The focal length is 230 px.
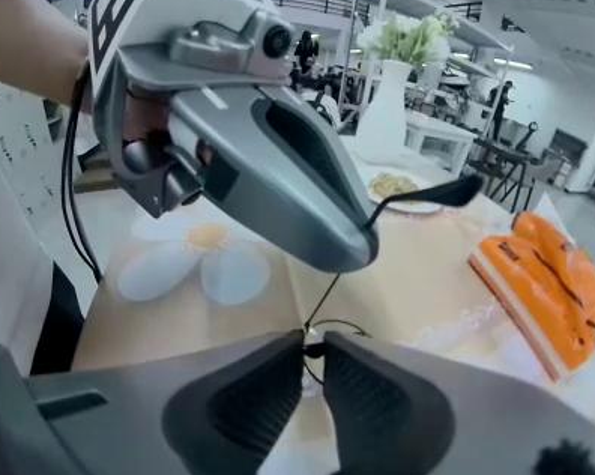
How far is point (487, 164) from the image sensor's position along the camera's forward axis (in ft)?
6.948

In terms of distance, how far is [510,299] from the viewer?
0.161m

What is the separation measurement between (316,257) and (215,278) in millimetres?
119

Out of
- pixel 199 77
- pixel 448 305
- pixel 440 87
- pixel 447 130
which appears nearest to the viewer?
pixel 199 77

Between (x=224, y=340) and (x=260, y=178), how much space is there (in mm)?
119

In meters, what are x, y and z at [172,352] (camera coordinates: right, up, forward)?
(-0.088, -0.080, 0.141)

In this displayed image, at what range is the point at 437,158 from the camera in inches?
104.43

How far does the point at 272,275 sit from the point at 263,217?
10.3cm

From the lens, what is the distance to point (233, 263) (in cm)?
20.8

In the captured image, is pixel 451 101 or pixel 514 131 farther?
pixel 514 131

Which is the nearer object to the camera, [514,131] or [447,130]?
[447,130]

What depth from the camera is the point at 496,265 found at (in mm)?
180

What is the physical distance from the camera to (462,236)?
0.851 feet

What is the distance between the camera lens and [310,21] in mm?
4135

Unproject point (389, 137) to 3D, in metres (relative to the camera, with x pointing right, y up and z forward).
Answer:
(0.184, 0.201, 0.404)

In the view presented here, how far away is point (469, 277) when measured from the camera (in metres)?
0.204

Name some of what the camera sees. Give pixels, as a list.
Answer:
- thin black wire-framed glasses [454, 193]

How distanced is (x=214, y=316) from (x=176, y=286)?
4.7cm
